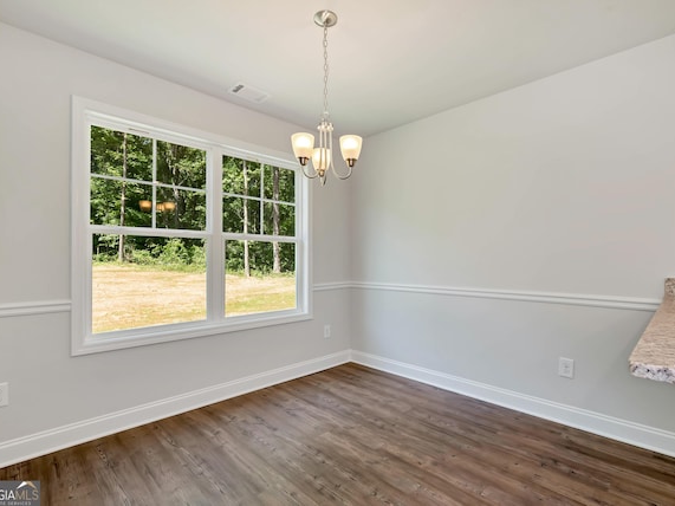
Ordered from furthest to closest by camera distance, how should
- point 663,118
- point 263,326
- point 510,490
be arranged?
1. point 263,326
2. point 663,118
3. point 510,490

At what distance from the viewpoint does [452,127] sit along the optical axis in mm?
3153

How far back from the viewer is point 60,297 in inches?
88.2

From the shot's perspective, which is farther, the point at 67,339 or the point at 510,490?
the point at 67,339

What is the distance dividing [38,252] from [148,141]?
1.08 metres

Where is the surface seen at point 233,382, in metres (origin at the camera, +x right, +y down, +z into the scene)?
(-0.92, 1.15, 3.05)

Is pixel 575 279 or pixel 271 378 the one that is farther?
pixel 271 378

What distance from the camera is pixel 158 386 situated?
2.64m

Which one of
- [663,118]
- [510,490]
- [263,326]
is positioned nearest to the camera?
[510,490]

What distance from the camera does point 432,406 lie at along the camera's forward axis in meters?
2.81

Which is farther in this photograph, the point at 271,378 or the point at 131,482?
the point at 271,378

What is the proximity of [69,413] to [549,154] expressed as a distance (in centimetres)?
381

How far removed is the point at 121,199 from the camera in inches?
100

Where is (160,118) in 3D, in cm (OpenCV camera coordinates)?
(-136, -103, 266)

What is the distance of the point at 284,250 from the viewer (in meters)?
3.57

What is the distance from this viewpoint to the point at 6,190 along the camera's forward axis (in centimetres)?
208

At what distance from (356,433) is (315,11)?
2.66 meters

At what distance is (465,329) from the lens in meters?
3.06

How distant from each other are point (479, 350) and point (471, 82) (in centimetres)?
221

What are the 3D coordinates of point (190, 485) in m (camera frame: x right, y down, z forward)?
(-0.79, 1.26, 1.87)

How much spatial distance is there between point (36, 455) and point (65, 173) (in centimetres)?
177

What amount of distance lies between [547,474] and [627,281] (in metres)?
1.33

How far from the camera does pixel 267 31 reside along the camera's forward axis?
6.87 feet
